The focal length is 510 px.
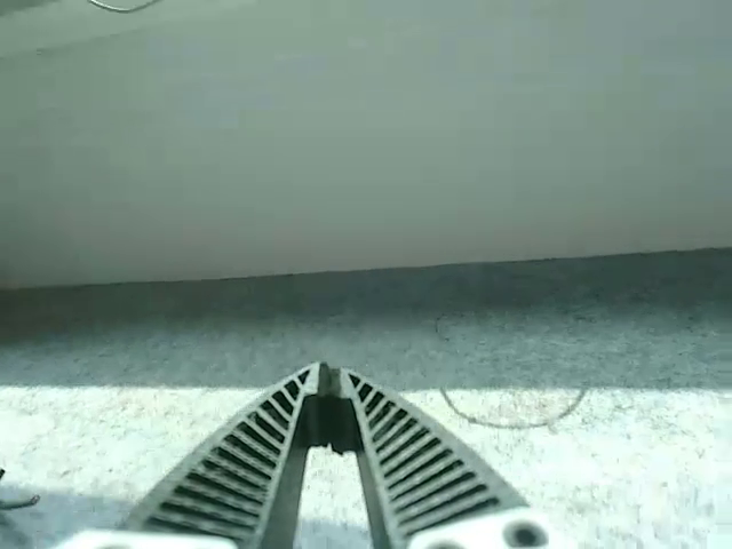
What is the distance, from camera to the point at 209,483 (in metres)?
0.085

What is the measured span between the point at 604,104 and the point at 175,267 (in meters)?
0.434

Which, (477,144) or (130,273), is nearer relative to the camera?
(477,144)

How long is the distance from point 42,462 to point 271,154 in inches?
11.39

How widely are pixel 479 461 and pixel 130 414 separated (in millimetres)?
340

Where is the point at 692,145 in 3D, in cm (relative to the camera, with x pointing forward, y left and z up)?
(39.0, -23.7, 9.8)

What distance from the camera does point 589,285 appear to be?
41.3cm

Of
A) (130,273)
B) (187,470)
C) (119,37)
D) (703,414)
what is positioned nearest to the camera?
(187,470)

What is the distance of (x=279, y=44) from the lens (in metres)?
0.412

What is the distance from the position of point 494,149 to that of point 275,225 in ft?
0.712

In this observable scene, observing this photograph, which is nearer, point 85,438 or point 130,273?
point 85,438

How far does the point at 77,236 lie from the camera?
556mm

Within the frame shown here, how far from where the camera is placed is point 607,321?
1.210ft

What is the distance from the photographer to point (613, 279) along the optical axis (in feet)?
1.360

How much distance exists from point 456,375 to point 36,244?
50.0 centimetres

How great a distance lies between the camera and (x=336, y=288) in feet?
1.570

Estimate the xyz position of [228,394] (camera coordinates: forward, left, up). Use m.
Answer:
(0.367, 0.106, -0.084)

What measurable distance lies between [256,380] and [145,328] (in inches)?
6.29

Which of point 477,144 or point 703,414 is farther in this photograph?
point 477,144

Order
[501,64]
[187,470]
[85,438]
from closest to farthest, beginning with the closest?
[187,470] → [85,438] → [501,64]

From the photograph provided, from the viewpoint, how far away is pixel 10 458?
34.1 cm

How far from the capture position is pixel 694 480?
0.248 meters

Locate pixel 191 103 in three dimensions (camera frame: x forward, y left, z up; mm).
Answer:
(453, 163, 150)
